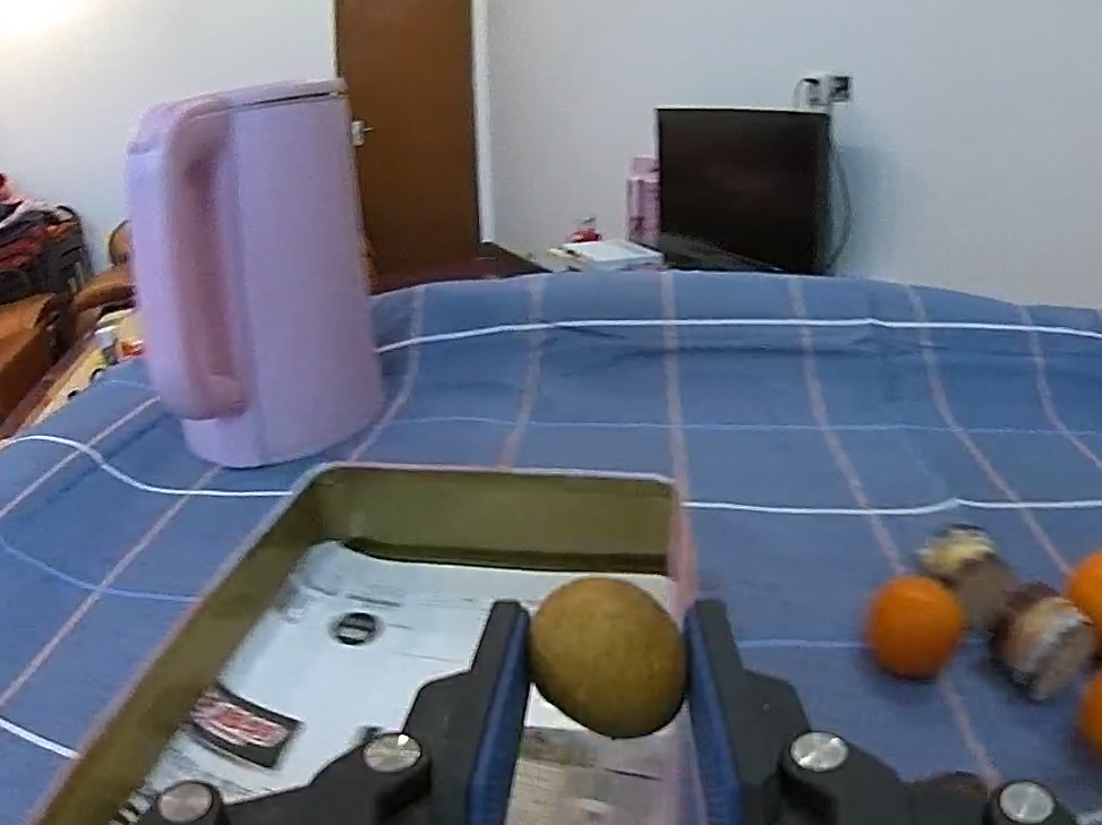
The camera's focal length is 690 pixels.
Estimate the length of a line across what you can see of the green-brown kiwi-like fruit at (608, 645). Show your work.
Physical size ≈ 2.6 cm
Opposite edges: (608, 578), (608, 736)
Size in the image = 736 - 578 = 158 px
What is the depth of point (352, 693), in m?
0.215
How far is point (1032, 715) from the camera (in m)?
0.194
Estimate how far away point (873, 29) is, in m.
1.395
